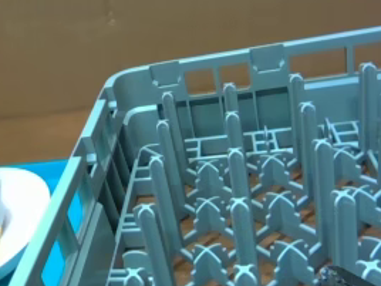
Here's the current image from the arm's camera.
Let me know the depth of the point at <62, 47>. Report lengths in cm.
It's 60.1 cm away.
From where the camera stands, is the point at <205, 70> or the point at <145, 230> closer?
The point at <145, 230> is nearer the lens.
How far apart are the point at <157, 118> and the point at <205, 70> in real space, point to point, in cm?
Estimated: 6.8 cm.
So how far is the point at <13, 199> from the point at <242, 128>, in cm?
roughly 23.3 cm
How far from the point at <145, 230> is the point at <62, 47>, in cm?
About 39.9 cm.
